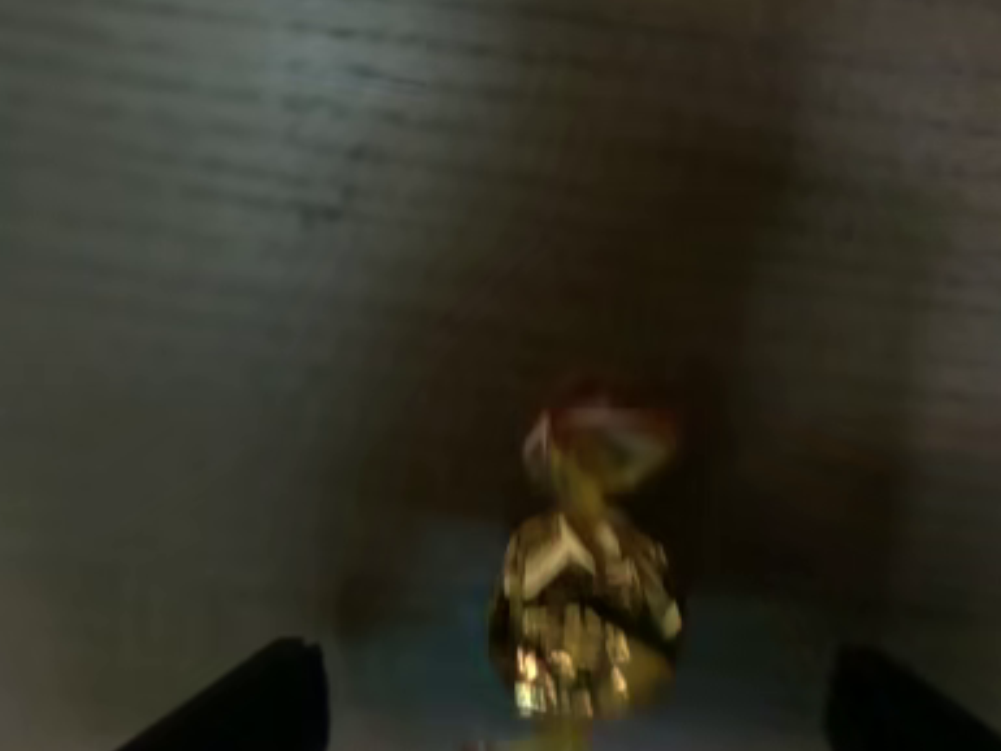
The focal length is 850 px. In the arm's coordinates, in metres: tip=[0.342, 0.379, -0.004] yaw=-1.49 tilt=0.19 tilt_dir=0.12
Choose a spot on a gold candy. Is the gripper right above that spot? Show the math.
Gold candy: pixel (586, 591)
Spot straight below the gripper: (590, 646)
Gap right in the image ≈ -0.001 m
Gap up in the image ≈ 0.011 m
Image right, in the arm's axes = (cos(yaw), sin(yaw)) = (cos(-1.49), sin(-1.49)) = (0.081, -0.997)
Image up, in the arm's axes = (-sin(yaw), cos(yaw)) = (0.997, 0.081)
Move = gap right · image right + gap up · image up = -0.001 · (0.081, -0.997) + 0.011 · (0.997, 0.081) = (0.011, 0.002) m
New position = tip + move = (0.342, 0.379) + (0.011, 0.002) = (0.353, 0.381) m
Length of the move = √(0.011² + 0.002²) = 0.011 m
Lined up (within 0.02 m)? 0.011 < 0.02, so yes
